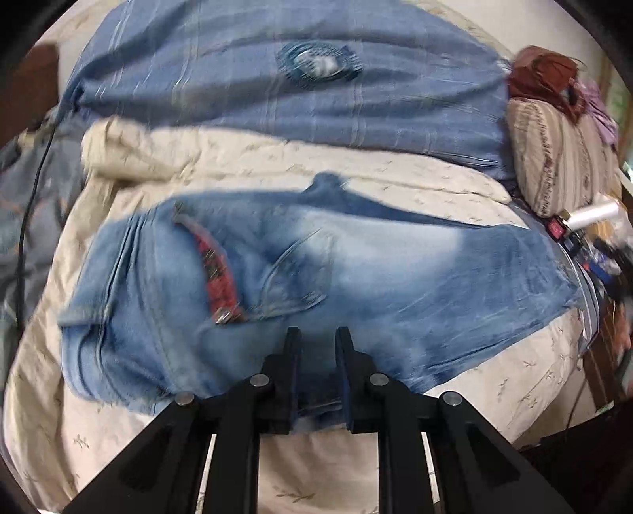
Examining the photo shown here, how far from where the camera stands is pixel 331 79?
0.331m

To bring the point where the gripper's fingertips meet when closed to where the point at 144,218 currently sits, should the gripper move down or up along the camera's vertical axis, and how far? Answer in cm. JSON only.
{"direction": "up", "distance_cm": 8.1}

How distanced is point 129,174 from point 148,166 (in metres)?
0.031

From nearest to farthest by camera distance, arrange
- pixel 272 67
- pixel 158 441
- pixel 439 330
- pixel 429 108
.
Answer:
1. pixel 158 441
2. pixel 439 330
3. pixel 272 67
4. pixel 429 108

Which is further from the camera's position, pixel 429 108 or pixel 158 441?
pixel 429 108

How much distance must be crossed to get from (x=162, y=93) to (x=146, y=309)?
0.353 m

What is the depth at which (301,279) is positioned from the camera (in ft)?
0.572

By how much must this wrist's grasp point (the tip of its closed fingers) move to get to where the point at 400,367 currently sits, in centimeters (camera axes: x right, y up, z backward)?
(6.0, -3.3, -2.5)

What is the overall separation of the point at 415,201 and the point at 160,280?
1.086ft

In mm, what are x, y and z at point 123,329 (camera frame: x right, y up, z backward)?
(-111, -33, -104)

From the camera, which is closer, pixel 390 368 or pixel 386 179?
pixel 390 368

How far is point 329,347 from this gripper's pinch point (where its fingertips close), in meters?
0.025

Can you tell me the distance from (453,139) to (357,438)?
0.547 meters

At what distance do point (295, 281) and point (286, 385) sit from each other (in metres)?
0.099

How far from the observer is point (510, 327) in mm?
196

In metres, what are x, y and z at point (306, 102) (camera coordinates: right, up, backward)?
(-0.017, 0.298, -0.352)

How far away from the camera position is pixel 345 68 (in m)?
0.320

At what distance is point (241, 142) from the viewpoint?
34.9cm

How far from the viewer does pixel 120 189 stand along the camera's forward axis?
0.827ft

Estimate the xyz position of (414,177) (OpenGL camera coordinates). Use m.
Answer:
(0.170, 0.162, -0.370)

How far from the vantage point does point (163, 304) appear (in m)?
0.128

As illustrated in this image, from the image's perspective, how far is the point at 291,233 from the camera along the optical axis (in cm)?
20.0

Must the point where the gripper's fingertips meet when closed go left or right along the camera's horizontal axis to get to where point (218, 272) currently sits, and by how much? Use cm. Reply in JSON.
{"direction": "left", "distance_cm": 6.5}

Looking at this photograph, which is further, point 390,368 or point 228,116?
point 228,116

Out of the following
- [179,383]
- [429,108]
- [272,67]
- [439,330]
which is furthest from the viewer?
[429,108]

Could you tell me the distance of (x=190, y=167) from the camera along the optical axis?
309 mm
